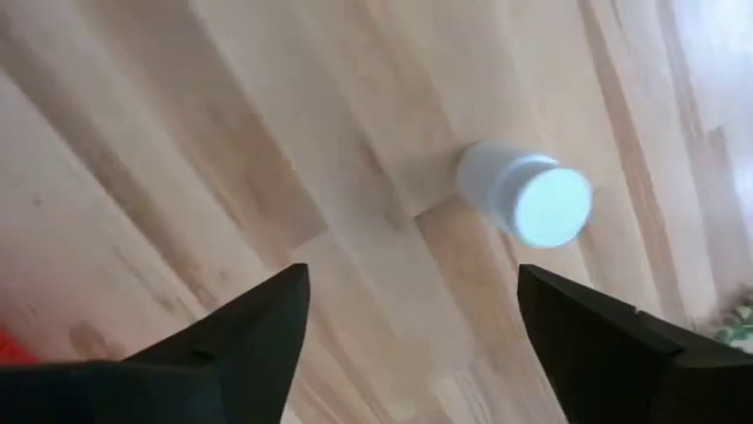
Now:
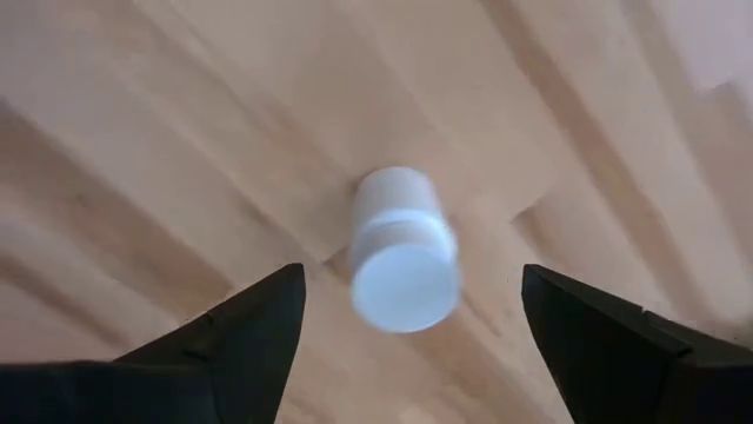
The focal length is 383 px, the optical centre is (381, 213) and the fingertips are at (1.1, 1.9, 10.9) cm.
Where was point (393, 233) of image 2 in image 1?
[544, 164]
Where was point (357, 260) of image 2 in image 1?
[509, 189]
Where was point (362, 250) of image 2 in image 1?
[516, 179]
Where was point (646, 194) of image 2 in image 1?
[659, 206]
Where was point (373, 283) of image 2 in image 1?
[534, 204]
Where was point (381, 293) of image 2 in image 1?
[540, 213]
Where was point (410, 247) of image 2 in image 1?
[567, 172]
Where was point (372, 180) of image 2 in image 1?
[482, 146]
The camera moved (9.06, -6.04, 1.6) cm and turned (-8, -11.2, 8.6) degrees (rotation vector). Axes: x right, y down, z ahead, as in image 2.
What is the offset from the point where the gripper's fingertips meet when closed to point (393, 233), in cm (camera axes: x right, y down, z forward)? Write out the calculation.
Same point in image 1: (544, 164)
Lens distortion: small
With the camera's turn undone = (544, 164) rotated by (8, 11.2, -8.6) degrees = (634, 65)
Disparity in x = 634 − 393 = 241 px
Pixels from centre = 634 − 381 = 253 px
Depth = (focal length × move right − pixels from centre × move ahead) ÷ disparity = (383 × 9.06 − 253 × 1.6) ÷ 241 = (3469.98 − 404.8) ÷ 241 = 3065.18 ÷ 241 = 12.7 cm
Right of the camera = (x − centre x) × depth ÷ focal length = (393 − 381) × 12.7 ÷ 383 = 0.4 cm
Down from the camera = (y − centre y) × depth ÷ focal length = (233 − 213) × 12.7 ÷ 383 = 0.7 cm
Offset = (right, down, depth) − fingertips = (0.4, 0.7, 12.7) − (1.1, 1.9, 10.9) = (-0.7, -1.2, 1.8) cm
If I closed now, would that point be between the fingertips? no
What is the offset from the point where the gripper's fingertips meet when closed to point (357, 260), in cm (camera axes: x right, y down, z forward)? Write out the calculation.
Same point in image 1: (509, 189)
Lens distortion: small
With the camera's turn undone = (509, 189) rotated by (8, 11.2, -8.6) degrees = (593, 102)
Disparity in x = 593 − 357 = 236 px
Pixels from centre = 593 − 381 = 212 px
Depth = (focal length × move right − pixels from centre × move ahead) ÷ disparity = (383 × 9.06 − 212 × 1.6) ÷ 236 = (3469.98 − 339.2) ÷ 236 = 3130.78 ÷ 236 = 13.3 cm
Right of the camera = (x − centre x) × depth ÷ focal length = (357 − 381) × 13.3 ÷ 383 = -0.8 cm
Down from the camera = (y − centre y) × depth ÷ focal length = (260 − 213) × 13.3 ÷ 383 = 1.6 cm
Offset = (right, down, depth) − fingertips = (-0.8, 1.6, 13.3) − (1.1, 1.9, 10.9) = (-1.9, -0.3, 2.4) cm
If I closed now, would that point be between the fingertips? no
